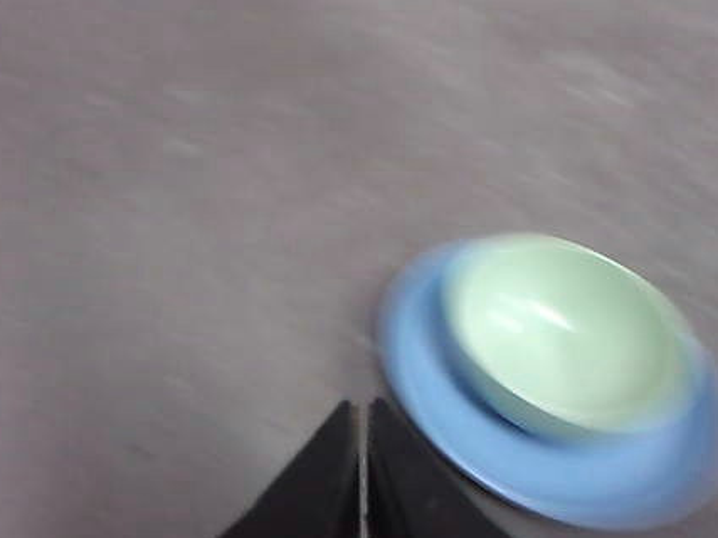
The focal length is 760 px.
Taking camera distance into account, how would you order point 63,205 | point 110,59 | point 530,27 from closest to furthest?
point 63,205
point 110,59
point 530,27

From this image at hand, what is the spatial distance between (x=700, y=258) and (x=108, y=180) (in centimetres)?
45.8

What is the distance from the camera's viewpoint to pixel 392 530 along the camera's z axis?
9.2cm

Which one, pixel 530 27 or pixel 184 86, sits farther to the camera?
pixel 530 27

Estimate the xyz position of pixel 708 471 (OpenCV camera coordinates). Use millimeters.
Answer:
(207, 120, 457)

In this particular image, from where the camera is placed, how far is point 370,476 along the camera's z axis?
12.7 cm

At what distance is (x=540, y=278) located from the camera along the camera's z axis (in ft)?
1.671

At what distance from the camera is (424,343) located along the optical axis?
492 millimetres

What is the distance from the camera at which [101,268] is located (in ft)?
1.682

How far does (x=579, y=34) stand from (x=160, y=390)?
2.032ft

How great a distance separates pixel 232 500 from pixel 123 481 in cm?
5.8

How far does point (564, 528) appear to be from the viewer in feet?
1.383

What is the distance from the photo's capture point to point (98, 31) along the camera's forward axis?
717 mm

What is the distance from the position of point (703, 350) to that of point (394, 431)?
478mm

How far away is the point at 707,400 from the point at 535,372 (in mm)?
107

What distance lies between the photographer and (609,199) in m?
0.634

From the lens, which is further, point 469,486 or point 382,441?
point 469,486

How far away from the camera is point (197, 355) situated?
0.471 m

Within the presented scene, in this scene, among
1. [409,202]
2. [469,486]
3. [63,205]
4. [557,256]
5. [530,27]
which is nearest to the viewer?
[469,486]

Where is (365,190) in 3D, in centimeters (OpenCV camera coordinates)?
(0.5, -6.2, 60.4)

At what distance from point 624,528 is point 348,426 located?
1.187 ft

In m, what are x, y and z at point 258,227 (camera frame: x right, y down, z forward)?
(-0.074, -0.030, 0.559)

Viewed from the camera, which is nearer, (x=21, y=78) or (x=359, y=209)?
(x=359, y=209)
